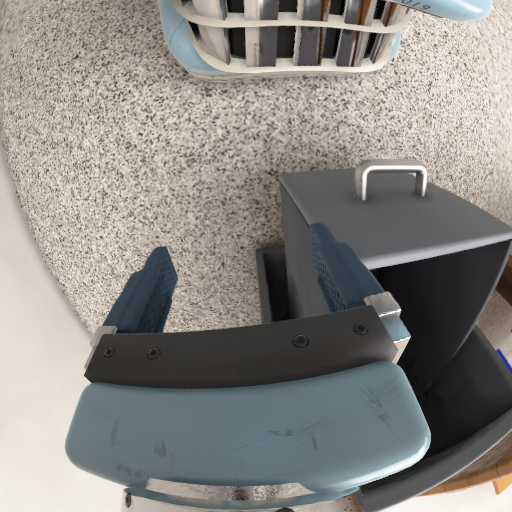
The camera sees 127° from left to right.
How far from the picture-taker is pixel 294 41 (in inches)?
8.95

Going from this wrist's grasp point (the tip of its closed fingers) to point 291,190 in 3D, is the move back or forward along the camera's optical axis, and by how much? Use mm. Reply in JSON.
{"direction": "forward", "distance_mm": 165}

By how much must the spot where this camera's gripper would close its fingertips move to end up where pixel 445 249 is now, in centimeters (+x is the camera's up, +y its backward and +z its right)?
(0.3, 0.1, 17.3)

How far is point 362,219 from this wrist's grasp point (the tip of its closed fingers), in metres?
0.132

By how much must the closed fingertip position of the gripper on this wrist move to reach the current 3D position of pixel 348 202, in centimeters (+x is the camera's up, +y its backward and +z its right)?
(6.0, -9.8, 11.9)

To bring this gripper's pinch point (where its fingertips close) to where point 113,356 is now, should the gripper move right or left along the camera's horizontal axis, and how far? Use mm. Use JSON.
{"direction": "left", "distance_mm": 35}

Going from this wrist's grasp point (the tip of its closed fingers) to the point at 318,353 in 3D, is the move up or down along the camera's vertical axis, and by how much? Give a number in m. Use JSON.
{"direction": "down", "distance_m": 0.028}

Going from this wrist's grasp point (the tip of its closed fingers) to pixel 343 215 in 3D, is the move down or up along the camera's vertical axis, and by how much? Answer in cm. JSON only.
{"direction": "up", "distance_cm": 3.9}

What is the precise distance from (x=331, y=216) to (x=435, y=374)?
38.5 cm

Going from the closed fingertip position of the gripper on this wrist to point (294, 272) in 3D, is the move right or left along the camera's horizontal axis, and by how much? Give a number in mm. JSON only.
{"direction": "right", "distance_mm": 79}

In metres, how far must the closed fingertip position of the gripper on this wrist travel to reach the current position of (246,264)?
0.497

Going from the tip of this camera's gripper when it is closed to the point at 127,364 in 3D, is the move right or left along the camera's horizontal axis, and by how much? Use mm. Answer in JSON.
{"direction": "left", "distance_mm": 28}

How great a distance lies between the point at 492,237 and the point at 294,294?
355 mm

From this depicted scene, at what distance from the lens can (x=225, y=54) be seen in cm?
24.4

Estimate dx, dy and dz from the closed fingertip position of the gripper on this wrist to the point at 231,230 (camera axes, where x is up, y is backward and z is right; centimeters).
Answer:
(6.4, -44.0, -5.3)

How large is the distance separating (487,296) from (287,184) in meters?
0.348

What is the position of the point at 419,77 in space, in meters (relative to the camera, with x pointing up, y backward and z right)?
(0.477, -0.374, 0.437)

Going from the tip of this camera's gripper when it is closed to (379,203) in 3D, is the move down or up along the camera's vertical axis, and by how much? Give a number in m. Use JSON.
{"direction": "up", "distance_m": 0.059}

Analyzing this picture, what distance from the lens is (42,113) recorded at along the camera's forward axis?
36.1cm

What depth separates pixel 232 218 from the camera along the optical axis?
1.891ft
